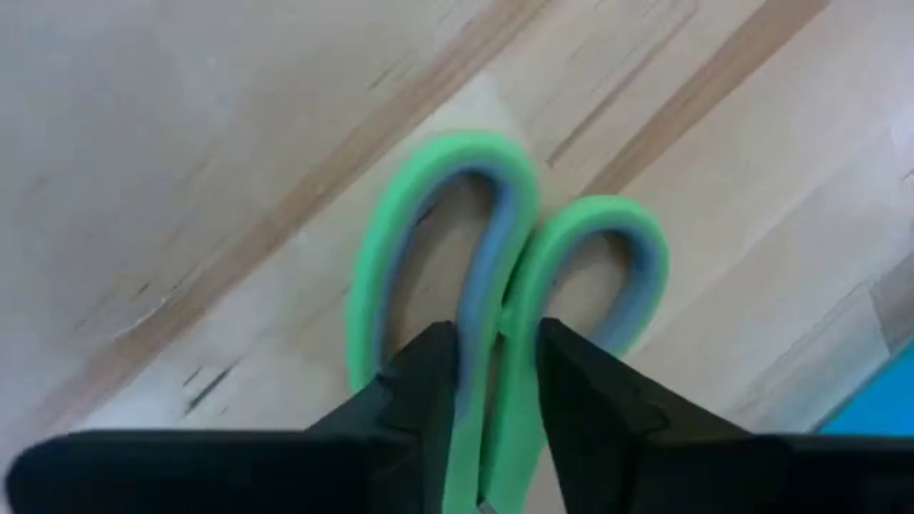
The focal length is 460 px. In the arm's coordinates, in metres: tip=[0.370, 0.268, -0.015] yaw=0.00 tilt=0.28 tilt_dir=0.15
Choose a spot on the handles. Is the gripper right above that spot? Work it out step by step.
Handles: pixel (491, 309)
Going straight down, the gripper lands at: (503, 342)
Offset right in the picture ≈ -0.007 m
Offset up in the picture ≈ 0.014 m
Picture right, in the arm's axes = (cos(yaw), sin(yaw)) = (cos(0.00), sin(0.00)) = (1.000, 0.000)
Picture up, in the arm's axes = (-sin(yaw), cos(yaw)) = (0.000, 1.000)
Move = offset right × picture right + offset up × picture up = -0.007 × (1.000, 0.000) + 0.014 × (0.000, 1.000) = (-0.007, 0.014) m
New position = tip + move = (0.370, 0.268) + (-0.007, 0.014) = (0.363, 0.282) m
Distance to move = √((-0.007)² + 0.014²) = 0.016 m
Lined up (within 0.02 m)? 0.016 < 0.02, so yes
